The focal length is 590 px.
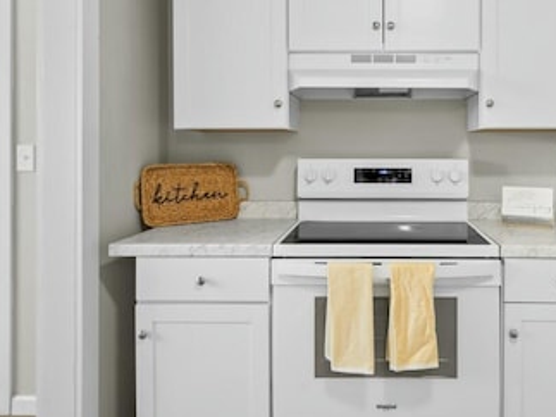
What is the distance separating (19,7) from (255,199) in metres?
1.44

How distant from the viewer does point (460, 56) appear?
7.32 feet

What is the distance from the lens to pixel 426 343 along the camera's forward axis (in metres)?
1.91

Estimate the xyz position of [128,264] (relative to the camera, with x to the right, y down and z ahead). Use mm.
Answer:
(-564, 205, 2397)

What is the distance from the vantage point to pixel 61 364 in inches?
81.4

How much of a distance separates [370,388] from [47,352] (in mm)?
1059

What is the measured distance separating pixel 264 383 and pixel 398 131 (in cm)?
125

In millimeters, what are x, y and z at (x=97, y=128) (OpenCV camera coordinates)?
(-603, -278, 2071)

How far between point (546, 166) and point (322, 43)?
1.18 metres

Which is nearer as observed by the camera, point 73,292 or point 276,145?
point 73,292

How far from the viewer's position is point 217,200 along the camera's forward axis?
8.67ft

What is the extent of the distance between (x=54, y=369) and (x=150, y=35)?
1332mm

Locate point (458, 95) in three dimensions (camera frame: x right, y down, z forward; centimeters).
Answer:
(79, -49, 247)

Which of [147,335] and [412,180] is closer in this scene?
[147,335]

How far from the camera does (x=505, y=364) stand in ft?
6.48

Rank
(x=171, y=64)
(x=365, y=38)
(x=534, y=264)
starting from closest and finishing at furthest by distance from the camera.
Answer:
(x=534, y=264) → (x=365, y=38) → (x=171, y=64)

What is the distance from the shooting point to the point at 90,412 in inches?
83.8

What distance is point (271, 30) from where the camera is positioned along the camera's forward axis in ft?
7.63

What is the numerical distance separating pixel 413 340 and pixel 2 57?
228 cm

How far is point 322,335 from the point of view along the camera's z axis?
2.03 m

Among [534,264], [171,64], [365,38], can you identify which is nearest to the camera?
[534,264]

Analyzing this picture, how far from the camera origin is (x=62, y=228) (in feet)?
6.60

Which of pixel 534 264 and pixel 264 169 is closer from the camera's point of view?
pixel 534 264
